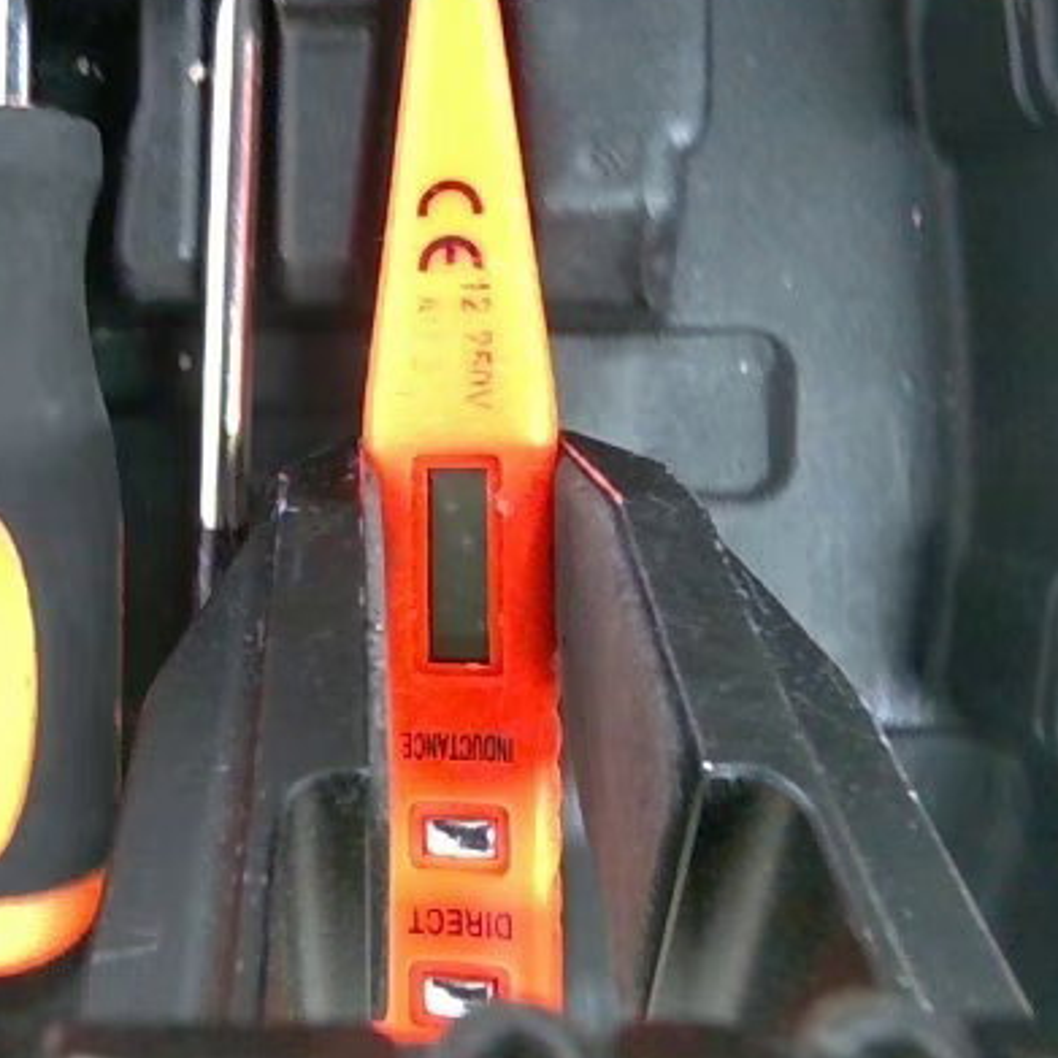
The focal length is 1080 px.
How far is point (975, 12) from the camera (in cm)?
11.2
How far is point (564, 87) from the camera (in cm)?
10.1
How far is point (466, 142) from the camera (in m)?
0.096
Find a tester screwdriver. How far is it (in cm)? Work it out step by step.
Pixel: (445, 439)
Edges: (361, 468), (556, 466)
Size in pixels = √((556 − 361)² + (468 − 466)²) = 195 px
Actual size ≈ 1.7 cm
Distance from the camera = focal length × actual size ÷ size in pixels = 1080 × 1.7 ÷ 195 = 9.4 cm
